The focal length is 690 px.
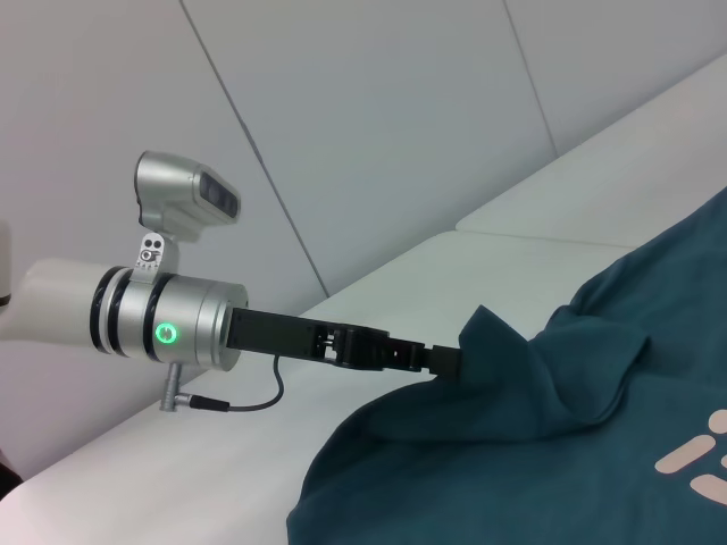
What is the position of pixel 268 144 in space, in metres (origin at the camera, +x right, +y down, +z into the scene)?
(-0.119, -0.155, 0.814)

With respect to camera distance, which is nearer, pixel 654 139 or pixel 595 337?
pixel 595 337

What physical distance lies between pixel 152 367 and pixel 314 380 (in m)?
0.260

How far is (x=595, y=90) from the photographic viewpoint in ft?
3.206

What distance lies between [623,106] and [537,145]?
15.2 cm

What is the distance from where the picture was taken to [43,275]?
387 mm

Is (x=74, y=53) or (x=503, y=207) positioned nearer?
(x=74, y=53)

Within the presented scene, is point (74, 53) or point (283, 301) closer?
point (74, 53)

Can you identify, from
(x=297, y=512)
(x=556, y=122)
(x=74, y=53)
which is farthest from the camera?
(x=556, y=122)

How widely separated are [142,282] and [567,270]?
1.220 feet

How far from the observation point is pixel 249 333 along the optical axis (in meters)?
0.390

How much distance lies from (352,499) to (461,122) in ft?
1.949

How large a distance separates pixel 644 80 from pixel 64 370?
86.5 cm

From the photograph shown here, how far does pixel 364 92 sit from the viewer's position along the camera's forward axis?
84.5cm

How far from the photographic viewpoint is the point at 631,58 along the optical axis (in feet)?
3.242

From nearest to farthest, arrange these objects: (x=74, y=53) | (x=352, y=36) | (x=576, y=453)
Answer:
(x=576, y=453) → (x=74, y=53) → (x=352, y=36)

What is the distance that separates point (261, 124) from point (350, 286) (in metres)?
0.219

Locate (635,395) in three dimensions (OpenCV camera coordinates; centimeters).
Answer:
(15.6, 7.1, 40.8)

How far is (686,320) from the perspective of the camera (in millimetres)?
459

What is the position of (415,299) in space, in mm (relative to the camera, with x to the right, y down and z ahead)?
(47, 24, 705)

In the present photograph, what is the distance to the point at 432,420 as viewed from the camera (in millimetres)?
454

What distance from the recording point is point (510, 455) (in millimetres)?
410

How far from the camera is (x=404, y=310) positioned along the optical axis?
69.1cm
